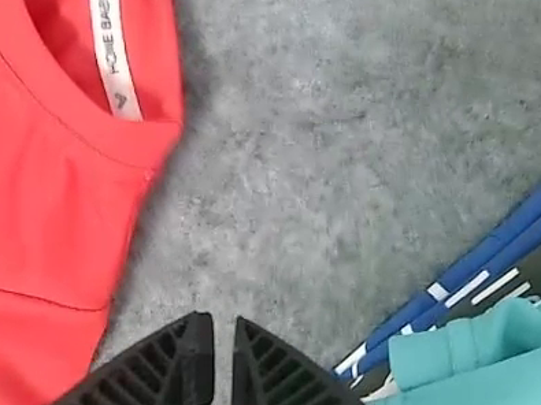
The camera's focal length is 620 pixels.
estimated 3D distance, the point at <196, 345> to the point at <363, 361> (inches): 5
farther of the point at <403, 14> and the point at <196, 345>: point at <403, 14>
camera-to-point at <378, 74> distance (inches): 9
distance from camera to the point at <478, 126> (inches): 9
